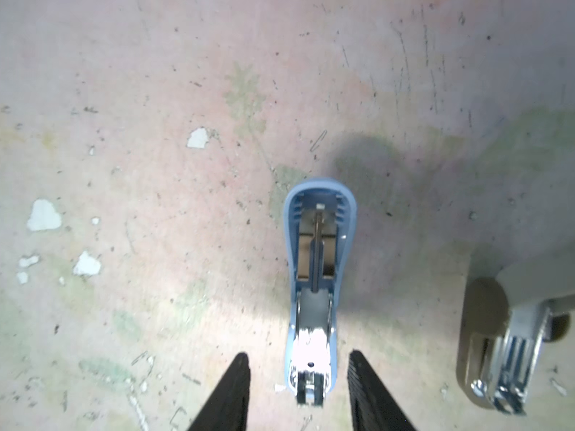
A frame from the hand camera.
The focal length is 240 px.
**Can you tell how far the spot at pixel <87, 111> is from the camera (cm)? Roughly is fine. Use a full sentence.**
The camera's distance to the spot at pixel <87, 111> comes out to 14 centimeters.

**Tell me the distance from the viewpoint to the opened stapler @ <314, 284>. (in cm) Roughly is fine. Use a full sentence.**
The opened stapler @ <314, 284> is at a depth of 11 centimeters.

**How far does the camera sit from the spot at pixel <424, 412> (cm)? Roughly is fine. Use a full sentence.**
The camera's distance to the spot at pixel <424, 412> comes out to 13 centimeters.

**How far off is the spot at pixel <354, 417> from whoever took this picture (cm)? Roughly is fine. Use a full sentence.**
The spot at pixel <354, 417> is at a depth of 8 centimeters.

**Need depth of the spot at pixel <413, 414> from the camera. (in cm) Roughly is fine. Use a full sentence.**
The spot at pixel <413, 414> lies at roughly 13 centimeters from the camera.

**What's the straight distance from the spot at pixel <212, 158> over to the spot at pixel <424, 412> (cm)? Roughly is fine. Use a full sentence.**
The Euclidean distance from the spot at pixel <212, 158> to the spot at pixel <424, 412> measures 18 centimeters.

